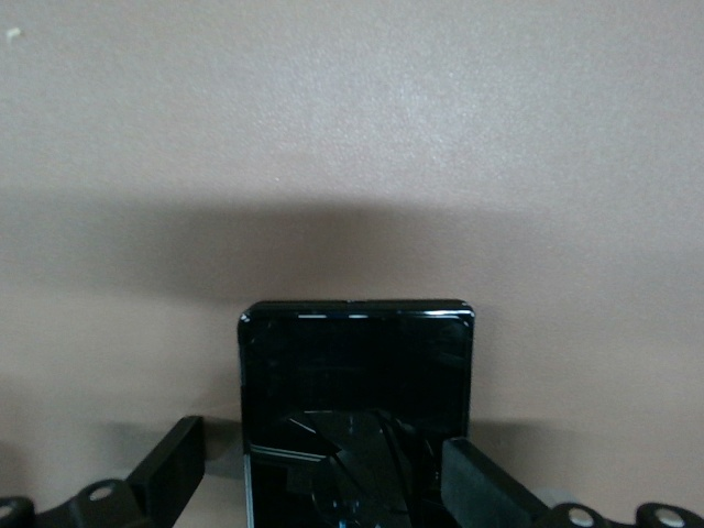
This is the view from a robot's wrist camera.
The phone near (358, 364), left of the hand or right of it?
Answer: right
